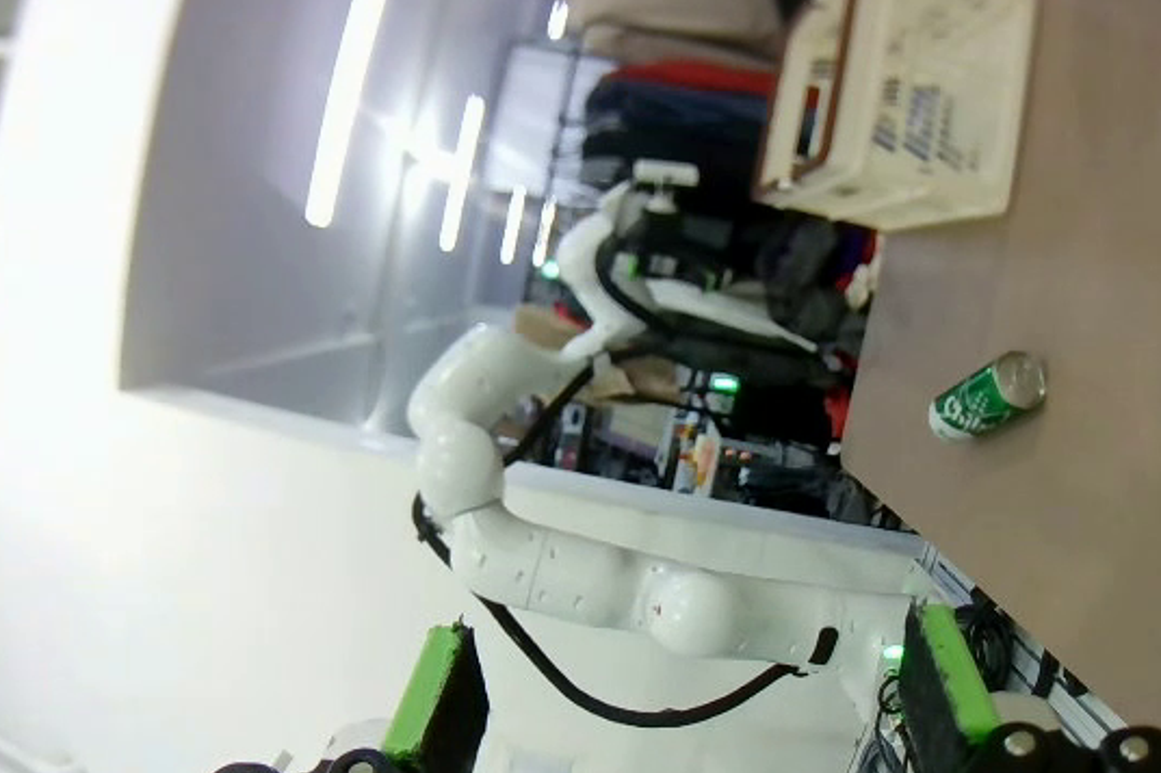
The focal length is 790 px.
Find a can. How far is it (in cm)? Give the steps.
Position in the image: (1006, 388)
Endpoints: (973, 375), (1003, 423)
Apparent span = sqrt((1003 - 973)^2 + (423 - 375)^2) = 57 px
Real span ≈ 4.7 cm
Depth = focal length * real span / apparent span = 790 * 4.7 / 57 = 65.1 cm
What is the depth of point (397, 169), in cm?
307.1
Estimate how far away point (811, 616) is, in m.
0.878
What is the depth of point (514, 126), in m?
3.808
